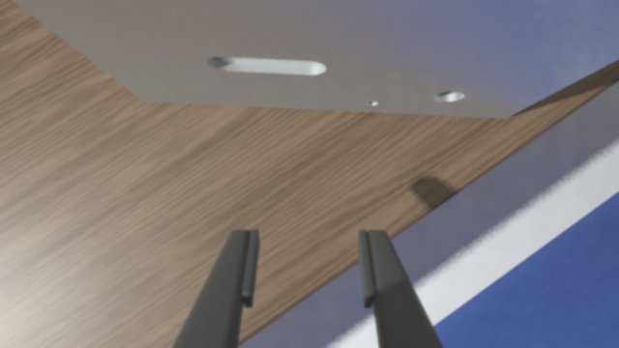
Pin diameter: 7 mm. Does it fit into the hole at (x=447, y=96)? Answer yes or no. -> yes
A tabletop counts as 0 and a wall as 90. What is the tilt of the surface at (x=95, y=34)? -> around 90 degrees
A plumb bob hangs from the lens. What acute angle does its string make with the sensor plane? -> around 83 degrees
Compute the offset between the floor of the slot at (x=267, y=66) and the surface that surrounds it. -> around 3 mm
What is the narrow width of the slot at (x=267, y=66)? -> around 13 mm
